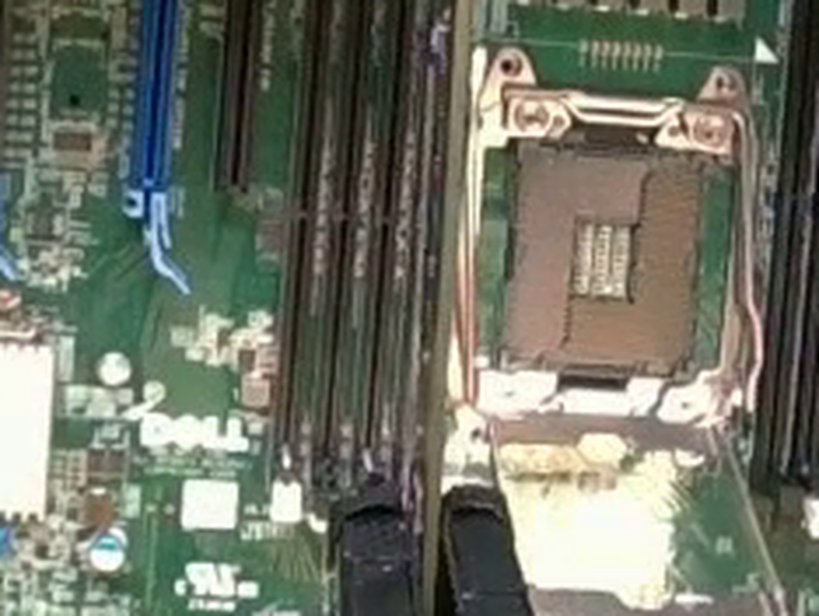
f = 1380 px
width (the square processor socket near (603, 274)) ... 47 mm
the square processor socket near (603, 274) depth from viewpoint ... 350 mm
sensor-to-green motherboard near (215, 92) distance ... 341 mm
